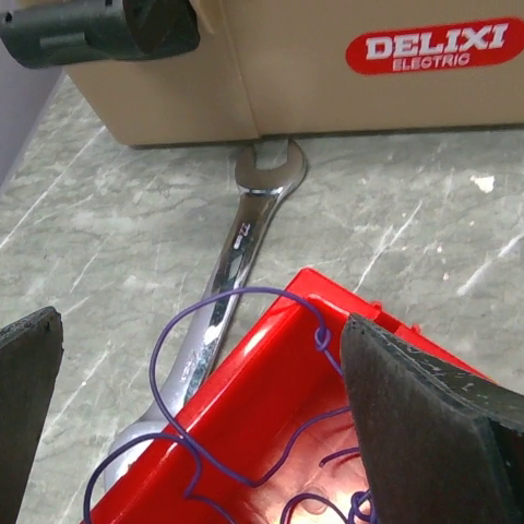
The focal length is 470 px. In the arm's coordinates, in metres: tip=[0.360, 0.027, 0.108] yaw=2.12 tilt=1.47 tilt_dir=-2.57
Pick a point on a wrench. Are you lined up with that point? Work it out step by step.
Wrench: pixel (264, 185)
Spot straight below the gripper: (257, 407)
Gap right in the picture ≈ 0.012 m
Gap up in the picture ≈ 0.130 m
Picture right, in the arm's axes = (cos(yaw), sin(yaw)) = (cos(2.12), sin(2.12)) = (-0.522, 0.853)
Picture up, in the arm's axes = (-sin(yaw), cos(yaw)) = (-0.853, -0.522)
Move = gap right × picture right + gap up × picture up = 0.012 × (-0.522, 0.853) + 0.130 × (-0.853, -0.522) = (-0.117, -0.058) m
Target = tip + move = (0.360, 0.027) + (-0.117, -0.058) = (0.243, -0.031) m
Length of the move = √((-0.117)² + (-0.058)²) = 0.131 m
Lined up (within 0.02 m)? 0.131 ≥ 0.02, so no
